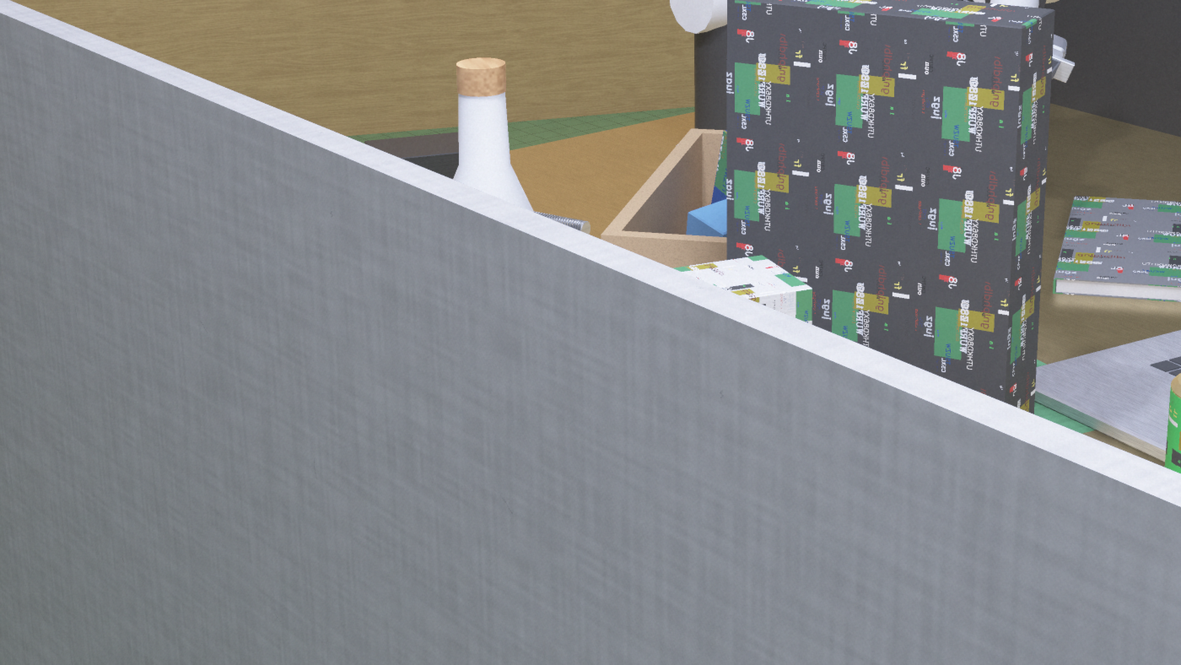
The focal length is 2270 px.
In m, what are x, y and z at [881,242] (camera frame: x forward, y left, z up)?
(1.463, -0.188, 0.058)

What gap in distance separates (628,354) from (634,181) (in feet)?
4.12

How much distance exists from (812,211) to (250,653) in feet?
1.51

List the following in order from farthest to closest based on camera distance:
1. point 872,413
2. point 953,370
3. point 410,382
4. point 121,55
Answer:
point 953,370
point 121,55
point 410,382
point 872,413

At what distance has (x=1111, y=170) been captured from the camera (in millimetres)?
2199

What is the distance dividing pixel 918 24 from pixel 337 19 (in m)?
3.73

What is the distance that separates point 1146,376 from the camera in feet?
5.43

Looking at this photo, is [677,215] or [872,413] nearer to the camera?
[872,413]

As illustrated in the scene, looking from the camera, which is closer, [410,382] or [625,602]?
[625,602]

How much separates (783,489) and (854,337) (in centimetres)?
62.0

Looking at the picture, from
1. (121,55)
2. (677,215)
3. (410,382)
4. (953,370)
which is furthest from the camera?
(677,215)

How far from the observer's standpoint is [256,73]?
501.5 centimetres

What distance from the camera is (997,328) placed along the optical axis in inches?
56.67

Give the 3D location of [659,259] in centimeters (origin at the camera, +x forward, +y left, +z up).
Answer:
(164.1, -5.0, 5.3)

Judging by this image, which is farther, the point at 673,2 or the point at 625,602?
the point at 673,2

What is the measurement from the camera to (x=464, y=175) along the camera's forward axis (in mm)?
1391

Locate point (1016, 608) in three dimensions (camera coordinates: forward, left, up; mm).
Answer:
(791, -148, -96)

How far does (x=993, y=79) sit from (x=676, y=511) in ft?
1.77

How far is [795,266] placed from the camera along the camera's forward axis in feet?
4.92

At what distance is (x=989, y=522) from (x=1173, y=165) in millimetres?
1501

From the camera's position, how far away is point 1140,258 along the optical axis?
6.252 ft

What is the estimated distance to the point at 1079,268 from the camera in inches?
74.17

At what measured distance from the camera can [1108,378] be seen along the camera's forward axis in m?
1.65
